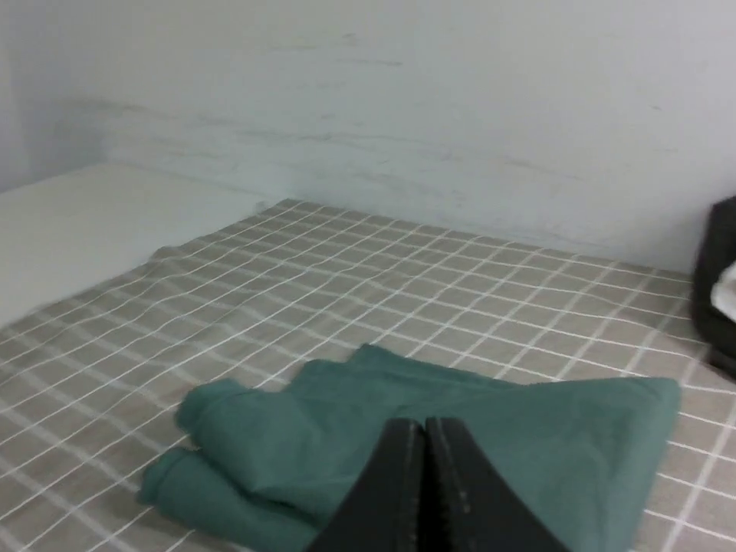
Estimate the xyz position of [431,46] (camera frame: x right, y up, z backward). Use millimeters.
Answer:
(78, 283, -862)

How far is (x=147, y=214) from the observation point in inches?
43.90

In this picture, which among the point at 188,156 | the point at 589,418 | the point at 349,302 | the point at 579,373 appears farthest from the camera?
the point at 188,156

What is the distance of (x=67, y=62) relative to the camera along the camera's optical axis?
1252 mm

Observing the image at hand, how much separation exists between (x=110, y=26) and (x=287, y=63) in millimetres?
355

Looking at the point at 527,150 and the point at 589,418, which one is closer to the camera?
the point at 589,418

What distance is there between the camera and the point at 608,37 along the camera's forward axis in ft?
2.390

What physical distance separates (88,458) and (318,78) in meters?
0.616

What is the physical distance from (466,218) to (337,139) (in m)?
0.226

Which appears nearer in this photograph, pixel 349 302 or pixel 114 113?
pixel 349 302

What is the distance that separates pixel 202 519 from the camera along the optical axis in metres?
0.479

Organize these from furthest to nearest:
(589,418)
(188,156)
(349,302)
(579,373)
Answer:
(188,156)
(349,302)
(579,373)
(589,418)

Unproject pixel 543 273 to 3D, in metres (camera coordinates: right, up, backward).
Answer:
(0.216, 0.003, -0.844)

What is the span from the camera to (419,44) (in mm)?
870

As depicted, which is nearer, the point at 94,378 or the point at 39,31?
the point at 94,378

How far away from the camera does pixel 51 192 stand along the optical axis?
4.126ft

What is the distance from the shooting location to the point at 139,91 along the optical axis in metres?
1.195

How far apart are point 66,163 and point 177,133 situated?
1.081ft

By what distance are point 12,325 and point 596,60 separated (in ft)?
2.351

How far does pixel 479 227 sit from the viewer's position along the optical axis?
94.7cm

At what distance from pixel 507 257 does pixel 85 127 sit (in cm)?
84.6

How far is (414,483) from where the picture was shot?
0.091 meters

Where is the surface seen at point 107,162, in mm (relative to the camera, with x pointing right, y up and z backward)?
(-484, 211, -1333)
